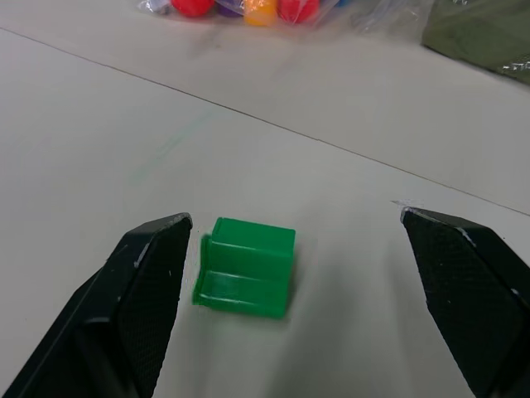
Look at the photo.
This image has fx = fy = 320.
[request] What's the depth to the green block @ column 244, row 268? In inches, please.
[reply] 4.4 inches.
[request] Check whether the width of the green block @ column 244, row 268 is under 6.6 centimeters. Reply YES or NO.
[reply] YES.
